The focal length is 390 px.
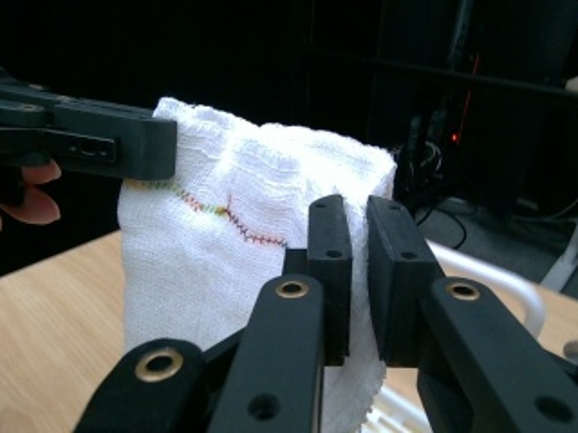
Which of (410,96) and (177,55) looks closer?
(177,55)

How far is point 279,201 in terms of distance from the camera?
0.488ft

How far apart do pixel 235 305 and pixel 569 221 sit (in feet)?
6.66

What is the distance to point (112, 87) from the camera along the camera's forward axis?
1.05m

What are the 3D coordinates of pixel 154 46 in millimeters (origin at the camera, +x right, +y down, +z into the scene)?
(-359, -458, 1083)

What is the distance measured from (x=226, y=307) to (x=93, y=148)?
0.256ft

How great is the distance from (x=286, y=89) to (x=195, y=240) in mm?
1359

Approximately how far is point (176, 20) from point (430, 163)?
1262 millimetres

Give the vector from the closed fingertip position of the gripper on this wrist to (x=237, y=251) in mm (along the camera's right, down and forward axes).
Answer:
(-38, 7, 45)

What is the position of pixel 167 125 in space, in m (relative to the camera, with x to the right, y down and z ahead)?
(-0.046, -0.035, 0.153)

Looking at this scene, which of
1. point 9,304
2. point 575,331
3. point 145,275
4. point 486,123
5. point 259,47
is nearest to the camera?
point 145,275

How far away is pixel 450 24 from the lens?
170.1 cm

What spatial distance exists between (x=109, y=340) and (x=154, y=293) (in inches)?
10.47

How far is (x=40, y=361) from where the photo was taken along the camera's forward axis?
37.7cm

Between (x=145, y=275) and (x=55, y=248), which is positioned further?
(x=55, y=248)

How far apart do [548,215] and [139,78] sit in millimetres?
1841

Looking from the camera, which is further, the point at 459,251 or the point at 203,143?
the point at 459,251

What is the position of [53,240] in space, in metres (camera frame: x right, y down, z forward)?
(-0.632, 0.066, 1.110)

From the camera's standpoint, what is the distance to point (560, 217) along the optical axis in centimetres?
170.9

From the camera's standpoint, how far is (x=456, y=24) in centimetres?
171.9

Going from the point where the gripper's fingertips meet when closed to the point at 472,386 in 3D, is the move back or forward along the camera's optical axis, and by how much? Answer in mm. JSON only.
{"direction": "back", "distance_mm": 59}

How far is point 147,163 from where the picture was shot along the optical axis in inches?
6.03

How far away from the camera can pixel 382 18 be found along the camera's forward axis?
1.27m

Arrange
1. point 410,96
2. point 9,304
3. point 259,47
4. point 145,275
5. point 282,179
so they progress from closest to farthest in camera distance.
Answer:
point 282,179
point 145,275
point 9,304
point 259,47
point 410,96

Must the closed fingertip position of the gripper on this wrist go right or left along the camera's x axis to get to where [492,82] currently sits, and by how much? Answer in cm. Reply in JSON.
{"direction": "right", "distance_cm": 49.6}

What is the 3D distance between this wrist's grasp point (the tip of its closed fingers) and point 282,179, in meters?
0.05

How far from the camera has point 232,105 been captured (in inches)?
51.82
